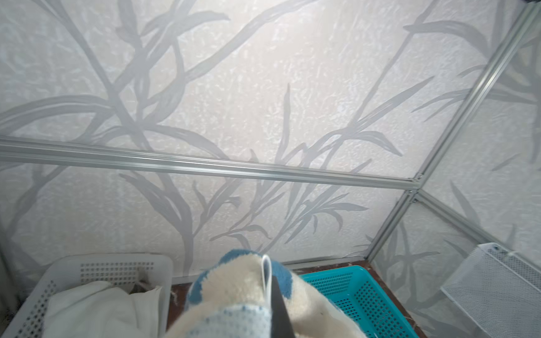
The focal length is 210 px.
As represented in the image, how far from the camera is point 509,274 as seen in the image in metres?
0.583

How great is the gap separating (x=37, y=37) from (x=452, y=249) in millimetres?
1163

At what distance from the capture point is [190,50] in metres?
0.386

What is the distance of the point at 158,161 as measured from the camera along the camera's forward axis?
1.487ft

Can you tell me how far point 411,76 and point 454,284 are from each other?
1.964 feet

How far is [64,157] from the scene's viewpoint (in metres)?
0.385

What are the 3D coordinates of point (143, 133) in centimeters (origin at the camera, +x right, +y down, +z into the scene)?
(-26.6, -7.0, 42.4)

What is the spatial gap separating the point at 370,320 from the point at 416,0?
858 mm

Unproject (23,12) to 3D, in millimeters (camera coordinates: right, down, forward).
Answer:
(-361, -214, 289)

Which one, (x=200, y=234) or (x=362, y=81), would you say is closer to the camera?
(x=362, y=81)

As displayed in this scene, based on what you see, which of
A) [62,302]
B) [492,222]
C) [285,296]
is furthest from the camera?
[492,222]

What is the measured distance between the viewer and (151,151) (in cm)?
44.8

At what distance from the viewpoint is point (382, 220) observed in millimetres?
926

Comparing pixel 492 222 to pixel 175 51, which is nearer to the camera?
pixel 175 51

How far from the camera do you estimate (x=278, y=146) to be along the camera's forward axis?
56.0cm

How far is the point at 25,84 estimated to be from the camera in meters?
0.325

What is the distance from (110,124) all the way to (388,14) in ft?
2.098

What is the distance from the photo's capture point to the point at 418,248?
2.746ft

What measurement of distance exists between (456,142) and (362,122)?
0.402 meters

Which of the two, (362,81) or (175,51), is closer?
(175,51)

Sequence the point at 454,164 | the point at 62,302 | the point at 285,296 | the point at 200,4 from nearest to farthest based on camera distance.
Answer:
1. the point at 285,296
2. the point at 200,4
3. the point at 62,302
4. the point at 454,164

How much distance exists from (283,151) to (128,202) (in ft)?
1.322

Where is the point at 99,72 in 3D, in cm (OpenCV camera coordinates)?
(-30.0, -15.9, 35.2)
